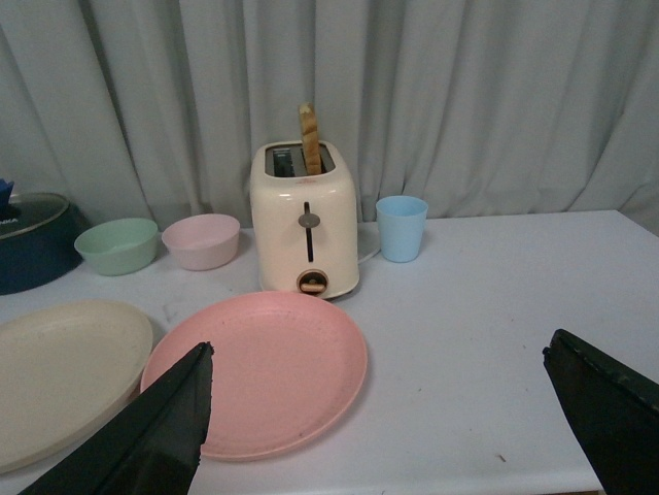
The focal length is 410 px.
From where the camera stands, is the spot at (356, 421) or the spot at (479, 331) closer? spot at (356, 421)
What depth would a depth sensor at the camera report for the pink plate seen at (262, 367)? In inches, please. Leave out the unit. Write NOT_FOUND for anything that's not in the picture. 17.8
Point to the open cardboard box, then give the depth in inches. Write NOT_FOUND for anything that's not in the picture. NOT_FOUND
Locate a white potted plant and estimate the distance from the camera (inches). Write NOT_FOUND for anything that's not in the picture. NOT_FOUND
